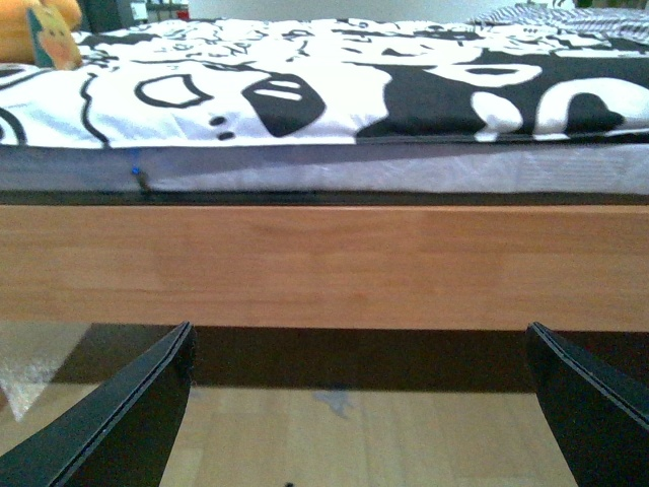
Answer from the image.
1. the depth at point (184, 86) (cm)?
It's roughly 41.9 cm from the lens.
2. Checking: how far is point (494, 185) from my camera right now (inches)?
Depth: 16.0 in.
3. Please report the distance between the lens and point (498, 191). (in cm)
Around 41.2 cm.
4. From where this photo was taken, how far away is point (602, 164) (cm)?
Its depth is about 39.3 cm.
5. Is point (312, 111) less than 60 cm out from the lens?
yes
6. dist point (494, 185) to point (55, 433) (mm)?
Looks like 416 mm.
